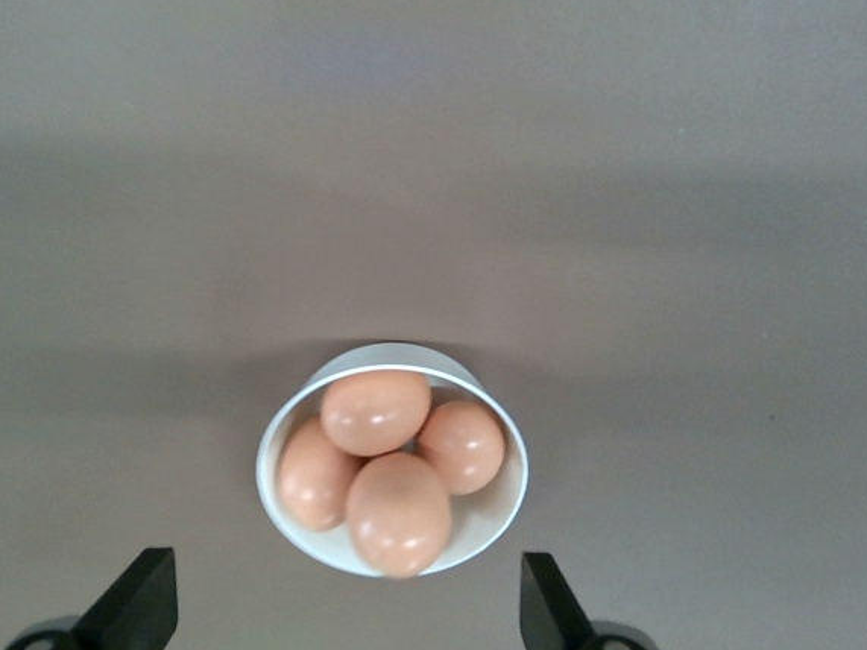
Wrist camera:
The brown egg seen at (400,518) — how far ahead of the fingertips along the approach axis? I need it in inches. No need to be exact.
3 in
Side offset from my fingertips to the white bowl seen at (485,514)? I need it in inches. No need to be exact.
Right: 2 in
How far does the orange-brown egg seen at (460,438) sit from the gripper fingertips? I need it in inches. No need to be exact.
4 in
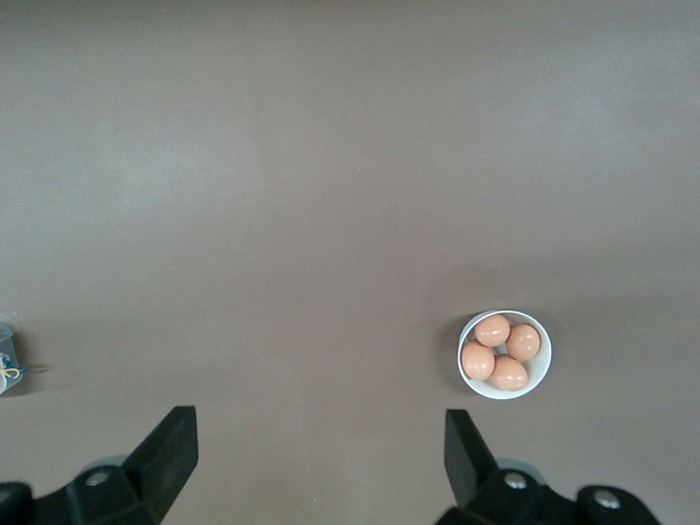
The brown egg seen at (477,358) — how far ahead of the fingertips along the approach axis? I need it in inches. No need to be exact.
14 in
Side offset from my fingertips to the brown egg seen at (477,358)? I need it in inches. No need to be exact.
Right: 7 in
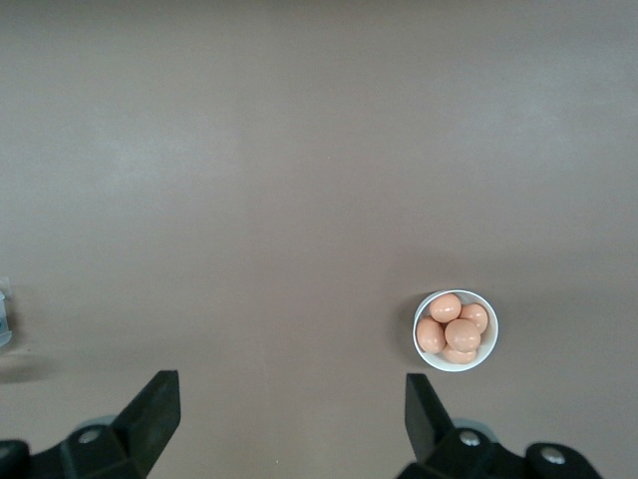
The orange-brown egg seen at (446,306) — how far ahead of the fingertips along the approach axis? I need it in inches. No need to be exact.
14 in
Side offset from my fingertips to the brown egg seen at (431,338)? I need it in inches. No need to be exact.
Right: 6 in
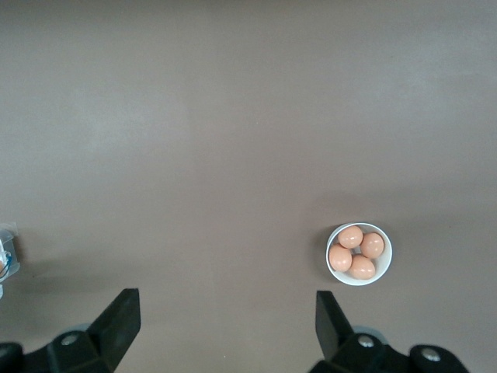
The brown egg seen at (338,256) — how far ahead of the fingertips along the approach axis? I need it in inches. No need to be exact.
14 in
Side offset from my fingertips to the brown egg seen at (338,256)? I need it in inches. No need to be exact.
Right: 7 in
